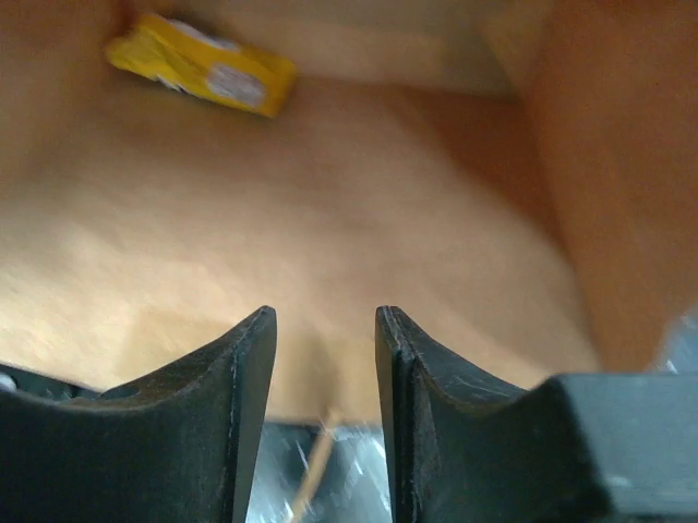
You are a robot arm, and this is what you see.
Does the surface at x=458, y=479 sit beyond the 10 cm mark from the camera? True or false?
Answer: False.
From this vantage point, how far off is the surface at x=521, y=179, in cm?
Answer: Approximately 31.4 cm.
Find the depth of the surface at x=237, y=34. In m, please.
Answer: Approximately 0.355 m.
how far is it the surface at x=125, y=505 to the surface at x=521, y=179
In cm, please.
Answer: Approximately 31.7 cm.
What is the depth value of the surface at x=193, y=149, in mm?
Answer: Approximately 307 mm.
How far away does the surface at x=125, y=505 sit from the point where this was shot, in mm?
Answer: Approximately 53 mm.
